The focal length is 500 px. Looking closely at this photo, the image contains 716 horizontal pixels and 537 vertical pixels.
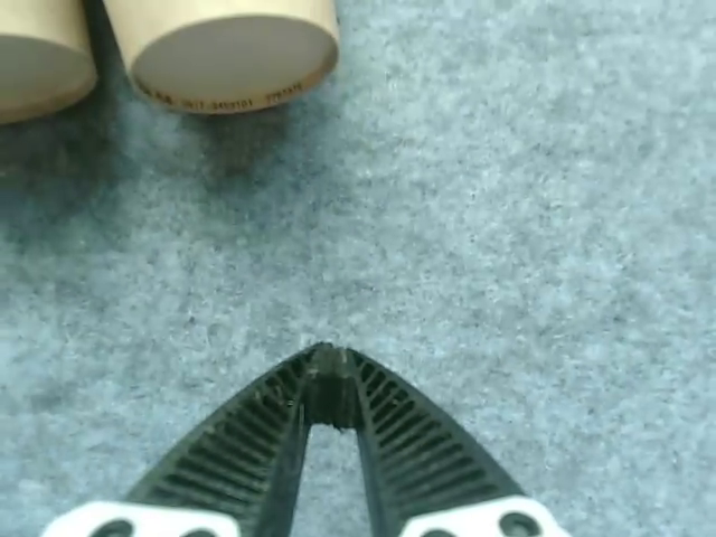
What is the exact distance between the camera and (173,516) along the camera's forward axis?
2.96 inches

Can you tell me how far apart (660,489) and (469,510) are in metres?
0.092

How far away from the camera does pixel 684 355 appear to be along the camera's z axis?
145 mm

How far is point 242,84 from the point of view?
0.127 m

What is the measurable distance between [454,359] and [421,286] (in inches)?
0.90

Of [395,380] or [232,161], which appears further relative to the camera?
[232,161]

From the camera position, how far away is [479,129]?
0.512 ft

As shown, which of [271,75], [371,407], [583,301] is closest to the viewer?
[371,407]

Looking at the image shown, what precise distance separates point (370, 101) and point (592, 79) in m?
0.070

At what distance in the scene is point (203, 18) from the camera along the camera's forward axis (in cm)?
10.2

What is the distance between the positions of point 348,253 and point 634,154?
0.093 m

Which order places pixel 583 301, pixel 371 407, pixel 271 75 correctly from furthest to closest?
pixel 583 301
pixel 271 75
pixel 371 407

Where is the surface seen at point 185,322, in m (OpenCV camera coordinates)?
(-0.053, 0.015, 0.144)

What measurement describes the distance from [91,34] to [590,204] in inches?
6.42

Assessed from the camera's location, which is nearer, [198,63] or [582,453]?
[198,63]

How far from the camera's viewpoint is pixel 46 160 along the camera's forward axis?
0.151 m

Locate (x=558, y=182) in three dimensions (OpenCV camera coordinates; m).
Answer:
(0.057, -0.026, 0.154)

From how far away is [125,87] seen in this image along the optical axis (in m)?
0.156

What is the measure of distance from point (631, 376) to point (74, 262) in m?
0.163

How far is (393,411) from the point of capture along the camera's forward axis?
0.342ft

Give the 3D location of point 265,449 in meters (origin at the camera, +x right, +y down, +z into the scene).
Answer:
(-0.019, 0.033, 0.093)

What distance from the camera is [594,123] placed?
0.157 metres

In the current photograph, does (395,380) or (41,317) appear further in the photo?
(41,317)
